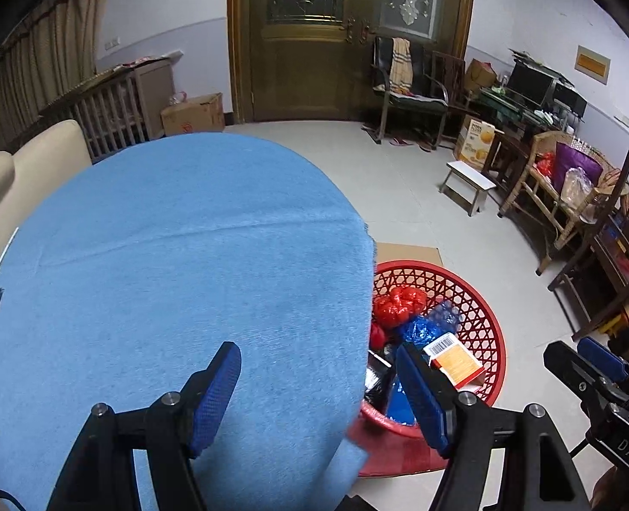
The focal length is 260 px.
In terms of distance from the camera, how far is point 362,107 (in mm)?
2335

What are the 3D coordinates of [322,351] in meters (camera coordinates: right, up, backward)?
(0.007, -0.084, -0.221)

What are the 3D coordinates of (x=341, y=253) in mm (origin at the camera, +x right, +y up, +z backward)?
(31, 2, -300)

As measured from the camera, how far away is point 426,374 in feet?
0.275

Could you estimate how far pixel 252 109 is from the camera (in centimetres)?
223.8

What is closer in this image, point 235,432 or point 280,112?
point 235,432

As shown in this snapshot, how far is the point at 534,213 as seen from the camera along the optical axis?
1.348m

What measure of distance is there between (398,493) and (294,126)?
8.656 feet

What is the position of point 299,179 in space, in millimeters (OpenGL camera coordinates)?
(-24, 122, -410)

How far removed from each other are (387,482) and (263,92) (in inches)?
111.30

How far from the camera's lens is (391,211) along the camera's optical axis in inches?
54.77

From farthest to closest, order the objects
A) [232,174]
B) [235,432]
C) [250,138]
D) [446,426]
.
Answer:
[250,138] > [232,174] > [235,432] > [446,426]

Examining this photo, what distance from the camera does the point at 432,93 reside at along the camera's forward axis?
2.011 m

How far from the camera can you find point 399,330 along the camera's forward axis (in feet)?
1.188

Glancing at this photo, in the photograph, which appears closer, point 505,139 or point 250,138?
point 250,138

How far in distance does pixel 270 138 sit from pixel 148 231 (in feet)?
6.474

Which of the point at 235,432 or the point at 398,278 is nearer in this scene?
the point at 235,432

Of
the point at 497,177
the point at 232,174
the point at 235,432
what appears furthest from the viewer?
the point at 497,177

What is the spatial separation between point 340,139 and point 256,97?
943mm

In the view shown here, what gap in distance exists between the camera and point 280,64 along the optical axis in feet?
6.362

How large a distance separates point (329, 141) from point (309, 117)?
24.48 inches

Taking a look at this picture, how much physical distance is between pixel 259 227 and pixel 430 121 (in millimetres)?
2580

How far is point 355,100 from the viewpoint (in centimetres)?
228.2
